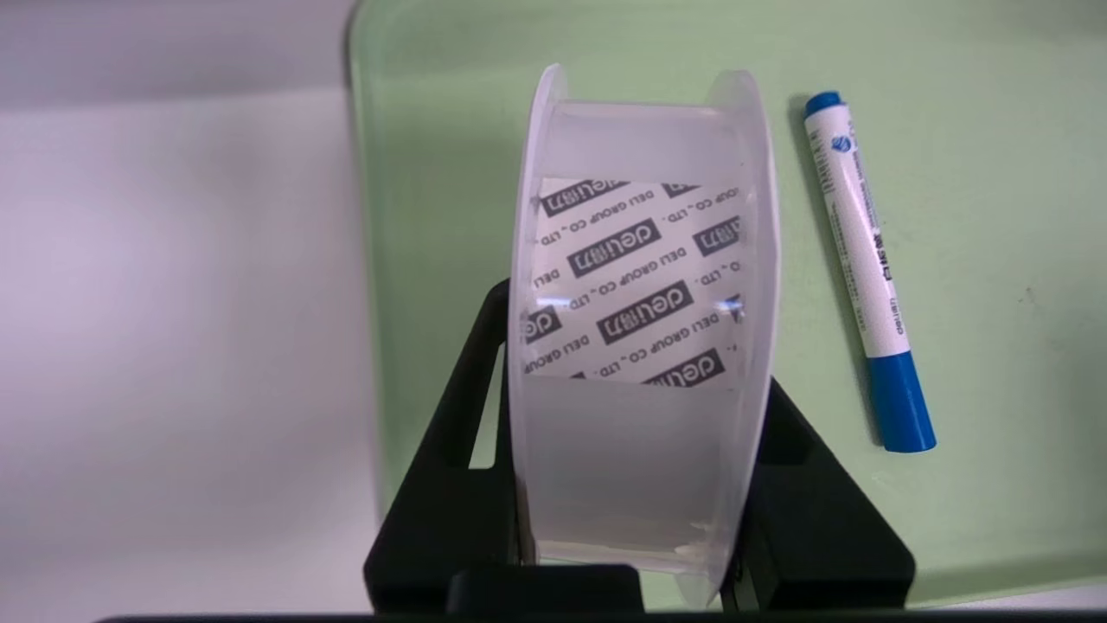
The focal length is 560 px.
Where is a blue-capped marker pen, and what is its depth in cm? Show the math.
Pixel: (897, 392)
Opposite edges: (818, 94), (912, 452)
Span in the image = √((912 − 818)² + (452 − 94)²) = 370 px
Actual span ≈ 14.5 cm
Distance = focal length × actual span ÷ span in the image = 560 × 14.5 ÷ 370 = 21.9 cm
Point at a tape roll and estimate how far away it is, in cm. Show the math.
Pixel: (647, 258)
Opposite edges: (509, 323), (772, 340)
Span in the image = √((772 − 509)² + (340 − 323)²) = 264 px
Actual span ≈ 5.7 cm
Distance = focal length × actual span ÷ span in the image = 560 × 5.7 ÷ 264 = 12.1 cm
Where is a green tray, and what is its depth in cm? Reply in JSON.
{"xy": [970, 79], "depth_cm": 24.3}
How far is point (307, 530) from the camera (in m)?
0.210
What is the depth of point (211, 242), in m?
0.216
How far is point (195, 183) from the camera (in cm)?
21.8
